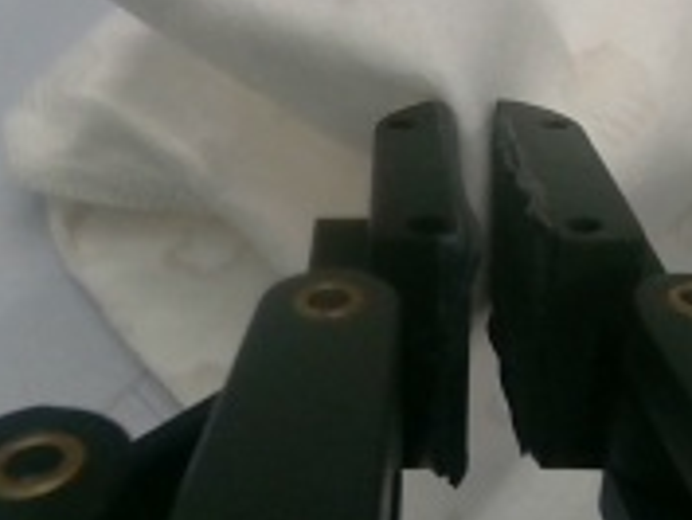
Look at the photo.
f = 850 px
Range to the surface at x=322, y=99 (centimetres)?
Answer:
12.7cm
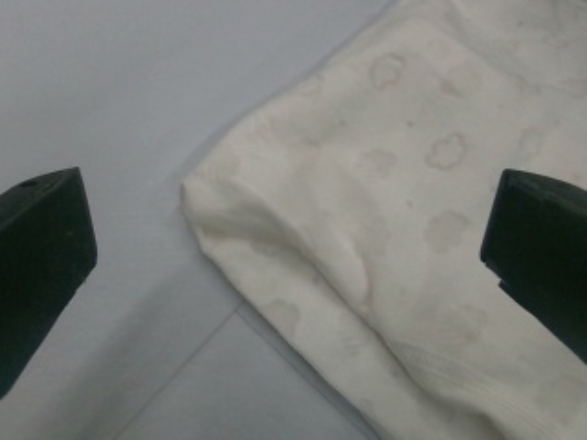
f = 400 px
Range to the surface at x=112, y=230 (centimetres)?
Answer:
14.7cm
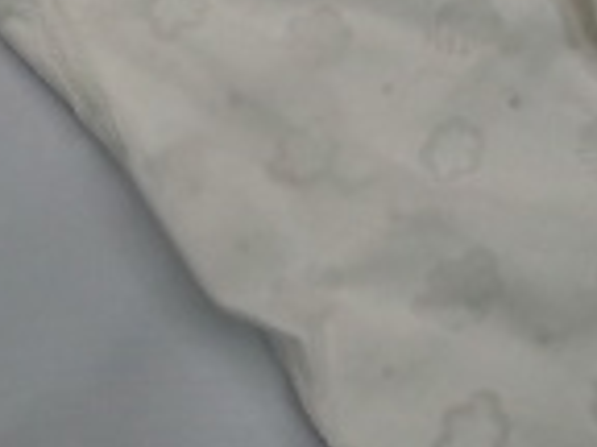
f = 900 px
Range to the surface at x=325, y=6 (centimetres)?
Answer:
21.1cm
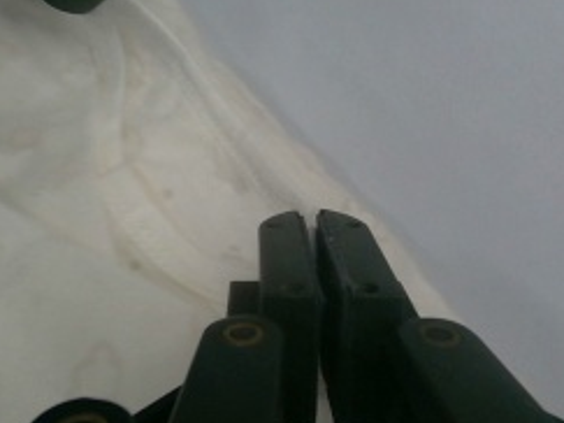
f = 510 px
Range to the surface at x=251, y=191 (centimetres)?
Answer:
16.4cm
